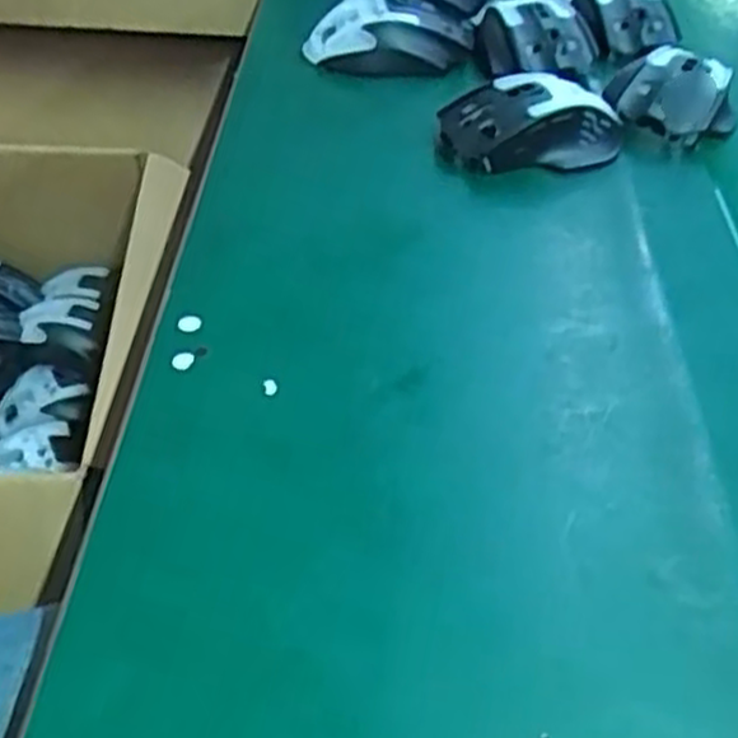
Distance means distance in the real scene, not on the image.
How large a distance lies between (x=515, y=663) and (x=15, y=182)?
0.649 meters

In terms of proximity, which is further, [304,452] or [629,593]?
[304,452]

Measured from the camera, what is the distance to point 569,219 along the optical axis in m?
0.513

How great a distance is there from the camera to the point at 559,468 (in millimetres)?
379

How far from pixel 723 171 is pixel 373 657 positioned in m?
0.389

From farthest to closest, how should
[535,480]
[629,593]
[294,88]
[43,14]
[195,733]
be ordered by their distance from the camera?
[43,14], [294,88], [535,480], [629,593], [195,733]

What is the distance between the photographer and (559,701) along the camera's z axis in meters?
0.306

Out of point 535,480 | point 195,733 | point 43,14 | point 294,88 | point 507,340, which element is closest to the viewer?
point 195,733

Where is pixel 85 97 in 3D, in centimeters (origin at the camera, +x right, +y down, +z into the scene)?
(-25.6, -24.6, 85.6)

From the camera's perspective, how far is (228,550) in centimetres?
35.6

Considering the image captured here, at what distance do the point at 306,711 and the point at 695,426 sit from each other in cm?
20.0

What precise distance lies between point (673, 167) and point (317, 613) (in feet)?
1.206

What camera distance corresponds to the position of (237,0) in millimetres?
790

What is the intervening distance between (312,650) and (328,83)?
0.425 meters

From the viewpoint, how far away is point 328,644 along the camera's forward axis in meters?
0.325

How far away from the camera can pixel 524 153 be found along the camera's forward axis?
537 mm

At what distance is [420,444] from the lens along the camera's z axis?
0.394 metres

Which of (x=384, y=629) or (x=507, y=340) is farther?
(x=507, y=340)

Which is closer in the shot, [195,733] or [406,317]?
[195,733]

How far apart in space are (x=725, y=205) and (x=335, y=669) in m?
0.366

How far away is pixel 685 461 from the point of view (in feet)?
1.238

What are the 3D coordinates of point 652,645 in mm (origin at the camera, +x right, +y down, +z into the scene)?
(99, 97, 319)

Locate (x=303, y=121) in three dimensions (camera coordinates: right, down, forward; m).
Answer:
(-0.043, -0.162, 0.613)
